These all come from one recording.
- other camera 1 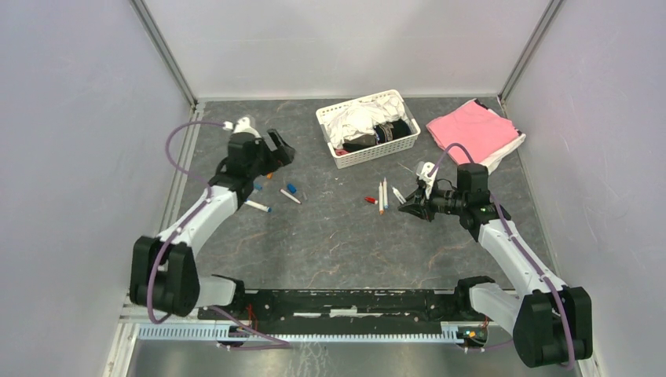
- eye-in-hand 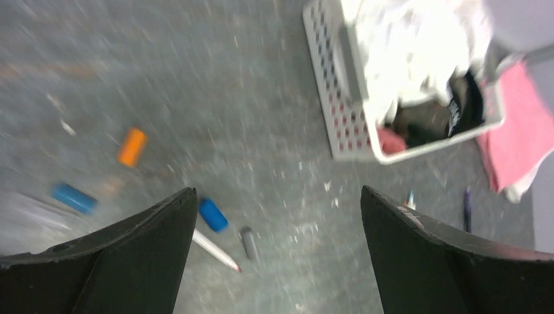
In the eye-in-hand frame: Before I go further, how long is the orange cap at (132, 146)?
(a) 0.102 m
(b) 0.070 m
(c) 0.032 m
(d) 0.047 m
c
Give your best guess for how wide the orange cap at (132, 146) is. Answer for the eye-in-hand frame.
0.017 m
